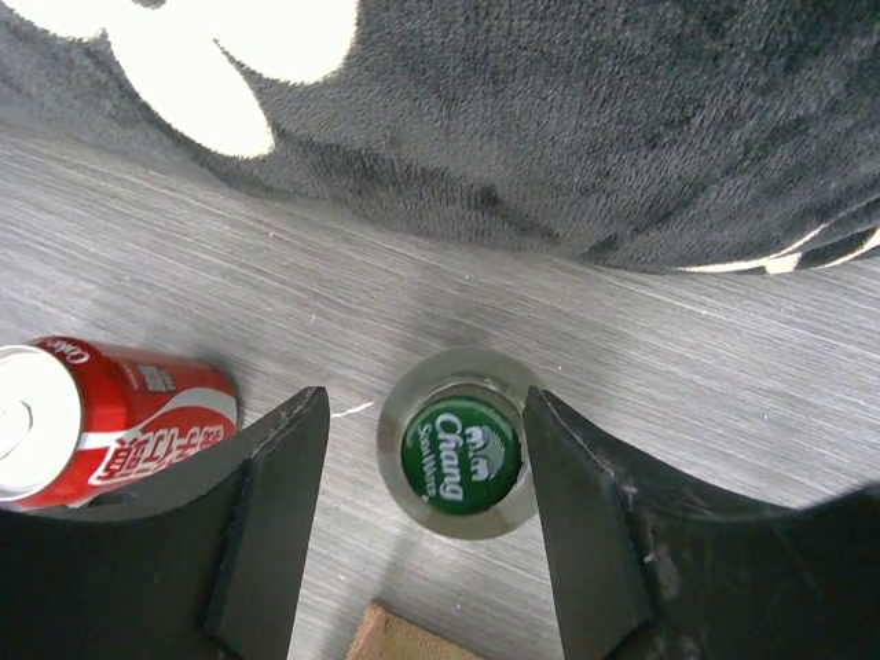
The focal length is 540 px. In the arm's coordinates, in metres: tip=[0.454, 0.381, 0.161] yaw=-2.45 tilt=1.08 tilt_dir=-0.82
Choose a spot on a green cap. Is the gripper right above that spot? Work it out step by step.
Green cap: at (459, 451)
Spot straight below the gripper: (455, 422)
Error right in the image ≈ 0.011 m
Error up in the image ≈ -0.014 m
Image right, in the arm's axes = (cos(yaw), sin(yaw)) = (cos(-2.45), sin(-2.45)) = (-0.770, -0.638)
Image up, in the arm's axes = (-sin(yaw), cos(yaw)) = (0.638, -0.770)
Move = error right * image right + error up * image up = 0.011 * (-0.770, -0.638) + (-0.014) * (0.638, -0.770) = (-0.017, 0.004) m
Goal = tip + move = (0.454, 0.381) + (-0.017, 0.004) = (0.437, 0.385) m
Distance to move = sqrt((-0.017)^2 + 0.004^2) = 0.017 m
Lined up (within 0.02 m)? 0.017 < 0.02, so yes
